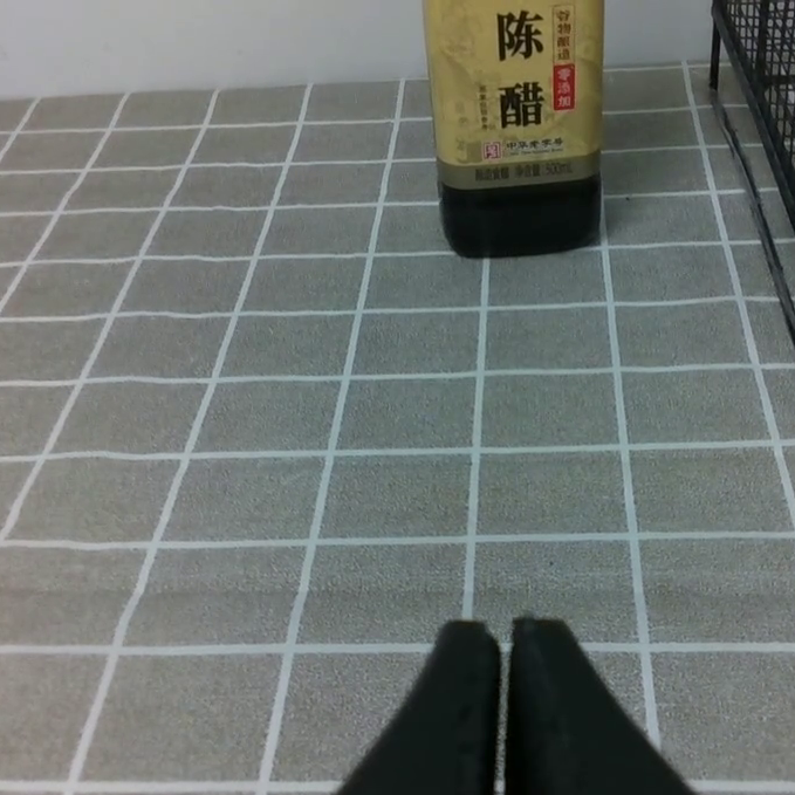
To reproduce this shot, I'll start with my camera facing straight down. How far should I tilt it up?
50°.
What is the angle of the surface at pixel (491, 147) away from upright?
1°.
